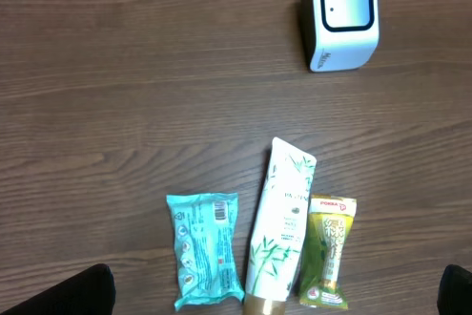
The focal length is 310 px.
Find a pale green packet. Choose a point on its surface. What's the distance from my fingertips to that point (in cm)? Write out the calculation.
Where the fingertips would meet: at (268, 282), depth ~ 9.5 cm
Pale green packet: at (205, 211), depth ~ 36.7 cm
Ahead = object depth - fingertip depth = 36.7 - 9.5 = 27.2 cm
Right of the fingertips ~ -7.7 cm
Down from the fingertips ~ 1.2 cm
Distance = sqrt(ahead**2 + right**2 + down**2) = sqrt(27.2**2 + (-7.7)**2 + 1.2**2) = 28.3 cm
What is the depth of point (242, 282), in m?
0.38
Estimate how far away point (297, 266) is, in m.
0.39
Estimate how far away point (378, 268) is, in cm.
41.2
